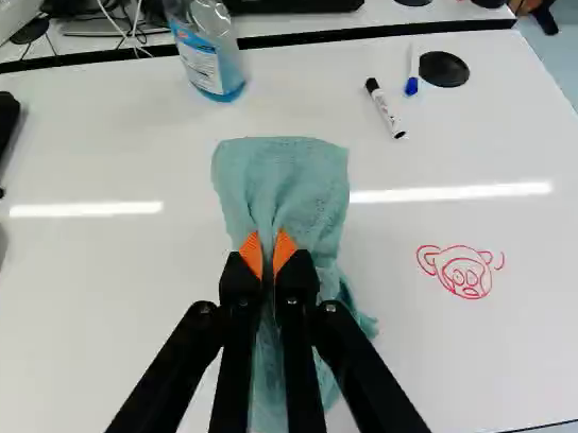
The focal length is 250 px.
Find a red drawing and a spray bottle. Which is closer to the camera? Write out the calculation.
Red drawing: at (463, 272), depth ≈ 30.6 cm
Spray bottle: at (204, 58), depth ≈ 36.2 cm
Depths: 30.6 < 36.2
Answer: red drawing
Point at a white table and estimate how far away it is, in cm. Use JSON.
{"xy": [108, 296], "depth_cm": 31.4}
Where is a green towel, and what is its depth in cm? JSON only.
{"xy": [283, 185], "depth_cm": 15.5}
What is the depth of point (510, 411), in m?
0.248
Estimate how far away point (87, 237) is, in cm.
34.7
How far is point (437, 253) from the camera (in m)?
0.317
